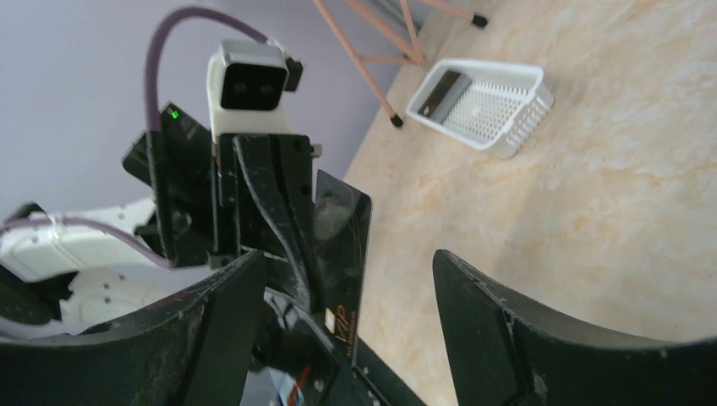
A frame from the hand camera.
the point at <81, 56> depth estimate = 66.6 centimeters
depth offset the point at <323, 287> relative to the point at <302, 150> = -5.5 centimeters
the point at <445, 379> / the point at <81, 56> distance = 80.5 centimeters
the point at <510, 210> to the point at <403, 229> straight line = 18.1 centimeters
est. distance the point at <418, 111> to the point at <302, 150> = 40.3 centimeters
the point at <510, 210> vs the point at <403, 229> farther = The point at <403, 229>
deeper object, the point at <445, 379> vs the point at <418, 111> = The point at <418, 111>
